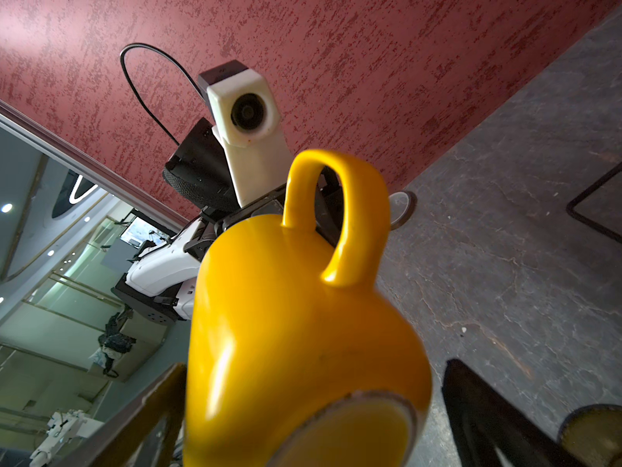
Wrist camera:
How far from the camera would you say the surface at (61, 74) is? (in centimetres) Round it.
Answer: approx. 52 centimeters
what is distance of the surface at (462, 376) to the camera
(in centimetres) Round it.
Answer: approx. 8 centimeters
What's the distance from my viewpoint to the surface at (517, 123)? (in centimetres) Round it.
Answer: approx. 46 centimeters
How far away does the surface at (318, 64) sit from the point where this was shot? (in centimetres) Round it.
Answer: approx. 52 centimeters
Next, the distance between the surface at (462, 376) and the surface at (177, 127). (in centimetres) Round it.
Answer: approx. 66 centimeters
